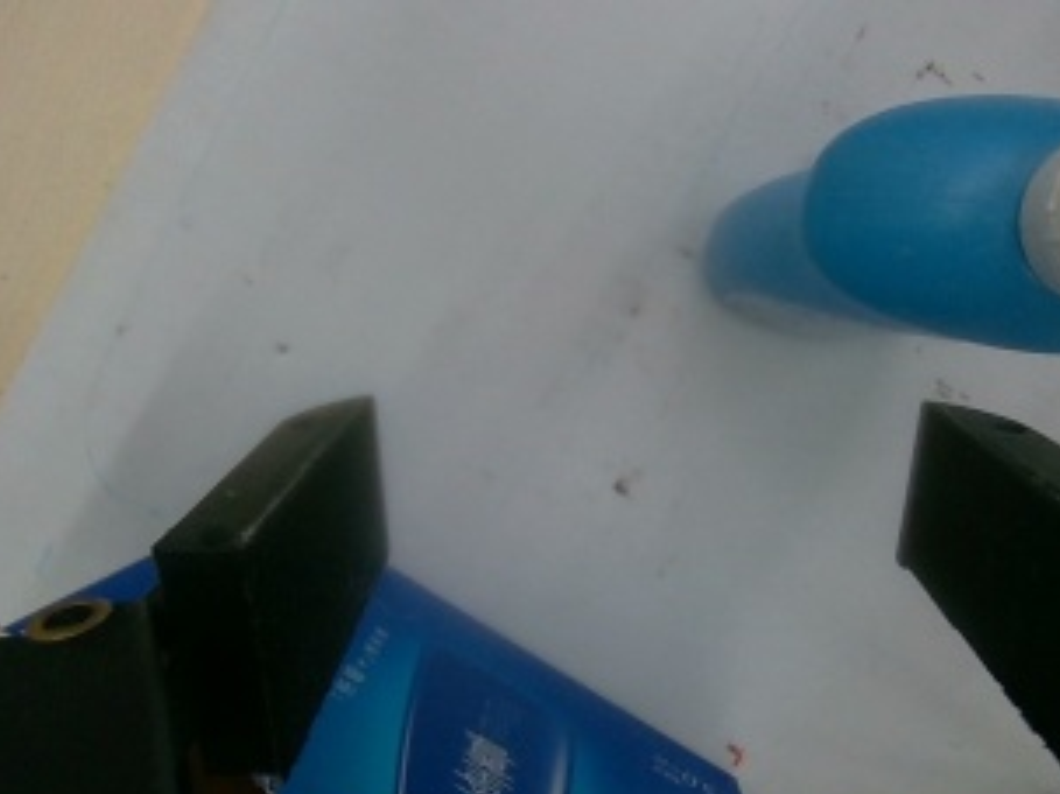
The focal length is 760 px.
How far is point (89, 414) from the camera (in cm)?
32.5
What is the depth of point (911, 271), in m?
0.160
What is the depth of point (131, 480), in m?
0.328
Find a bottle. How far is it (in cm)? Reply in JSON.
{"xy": [1009, 222], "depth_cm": 14.7}
